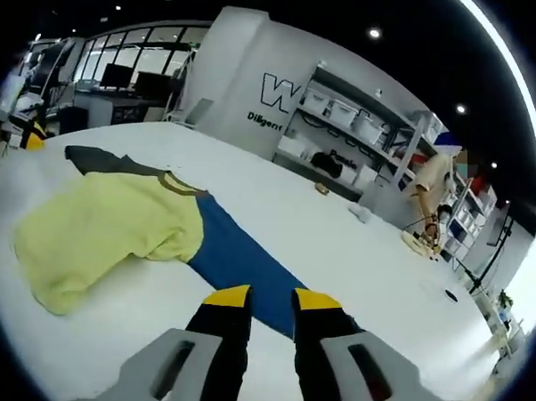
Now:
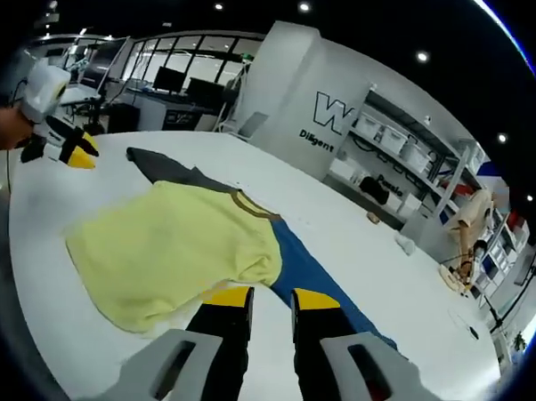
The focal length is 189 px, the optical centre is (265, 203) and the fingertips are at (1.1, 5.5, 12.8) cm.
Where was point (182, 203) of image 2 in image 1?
[108, 190]
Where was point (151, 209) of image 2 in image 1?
[79, 199]
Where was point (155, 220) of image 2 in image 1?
[81, 209]
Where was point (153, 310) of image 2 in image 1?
[67, 287]
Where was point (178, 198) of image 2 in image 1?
[105, 186]
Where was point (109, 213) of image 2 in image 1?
[44, 208]
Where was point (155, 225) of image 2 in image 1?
[81, 213]
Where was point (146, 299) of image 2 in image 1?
[63, 278]
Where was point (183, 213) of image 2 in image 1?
[105, 198]
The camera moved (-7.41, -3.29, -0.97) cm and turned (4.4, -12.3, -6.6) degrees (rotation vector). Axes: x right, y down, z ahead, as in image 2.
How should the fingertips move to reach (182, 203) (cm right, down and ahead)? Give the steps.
In image 1: (108, 190)
Lens distortion: too large to triangulate
Estimated depth ≈ 31.8 cm
Right of the camera ≈ -14.9 cm
Down from the camera ≈ -0.1 cm
Offset = (right, down, depth) - fingertips = (-14.9, -0.1, 31.8) - (1.1, 5.5, 12.8) = (-16.0, -5.6, 19.0) cm
Between the fingers? no
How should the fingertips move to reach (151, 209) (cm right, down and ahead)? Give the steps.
In image 1: (79, 199)
Lens distortion: too large to triangulate
Estimated depth ≈ 26.2 cm
Right of the camera ≈ -18.2 cm
Down from the camera ≈ 0.9 cm
Offset = (right, down, depth) - fingertips = (-18.2, 0.9, 26.2) - (1.1, 5.5, 12.8) = (-19.3, -4.6, 13.4) cm
Between the fingers? no
